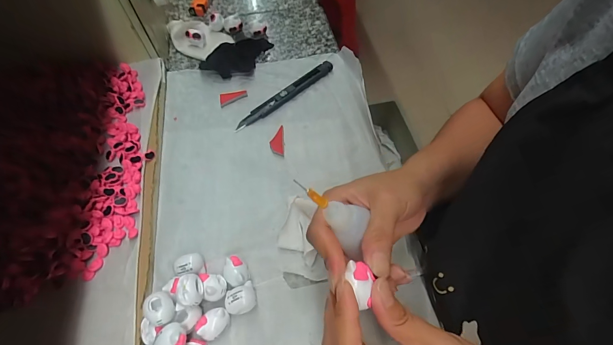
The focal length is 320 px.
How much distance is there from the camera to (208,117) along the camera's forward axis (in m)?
0.379

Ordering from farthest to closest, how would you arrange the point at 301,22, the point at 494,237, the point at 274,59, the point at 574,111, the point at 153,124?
the point at 301,22 > the point at 274,59 > the point at 153,124 > the point at 494,237 > the point at 574,111

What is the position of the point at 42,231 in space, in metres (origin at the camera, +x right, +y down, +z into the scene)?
(-0.226, 0.051, 0.273)

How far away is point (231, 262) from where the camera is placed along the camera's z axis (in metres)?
0.266

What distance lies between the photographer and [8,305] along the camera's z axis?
255 mm

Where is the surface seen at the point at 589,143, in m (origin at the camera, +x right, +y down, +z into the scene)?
(0.163, -0.017, 0.182)

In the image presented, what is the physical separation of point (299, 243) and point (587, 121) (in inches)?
8.71

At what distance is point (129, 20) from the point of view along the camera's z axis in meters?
0.361

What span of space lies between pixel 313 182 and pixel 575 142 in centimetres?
20.5

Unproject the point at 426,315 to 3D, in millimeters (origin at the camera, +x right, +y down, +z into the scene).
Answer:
(98, 117, 256)

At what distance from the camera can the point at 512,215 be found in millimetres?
210

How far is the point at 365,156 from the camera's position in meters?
0.341

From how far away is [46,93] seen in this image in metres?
0.346

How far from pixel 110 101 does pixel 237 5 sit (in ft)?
0.858

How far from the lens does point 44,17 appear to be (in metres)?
0.365

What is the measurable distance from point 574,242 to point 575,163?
4.6 centimetres

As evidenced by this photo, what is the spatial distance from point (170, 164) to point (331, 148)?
6.80 inches

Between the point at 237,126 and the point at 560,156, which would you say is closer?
the point at 560,156

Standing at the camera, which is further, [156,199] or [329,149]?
[329,149]

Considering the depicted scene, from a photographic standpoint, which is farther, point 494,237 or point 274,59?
point 274,59

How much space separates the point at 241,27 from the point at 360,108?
8.71 inches

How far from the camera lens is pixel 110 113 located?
0.356 meters

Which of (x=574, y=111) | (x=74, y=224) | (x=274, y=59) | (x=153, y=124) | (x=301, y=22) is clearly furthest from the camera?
(x=301, y=22)
